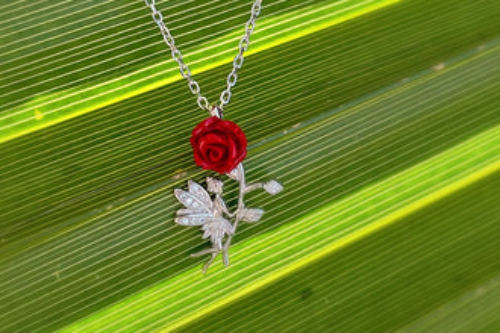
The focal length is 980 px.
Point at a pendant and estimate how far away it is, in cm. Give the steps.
Pixel: (209, 197)
Endpoints: (203, 274), (221, 118)
Span in pixels = sqrt((221 - 203)^2 + (274 - 118)^2) = 157 px
Physical span ≈ 2.7 cm
Distance = focal length * physical span / span in pixels = 980 * 2.7 / 157 = 16.9 cm
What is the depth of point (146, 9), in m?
0.177
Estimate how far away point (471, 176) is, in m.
0.188
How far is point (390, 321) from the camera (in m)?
0.178
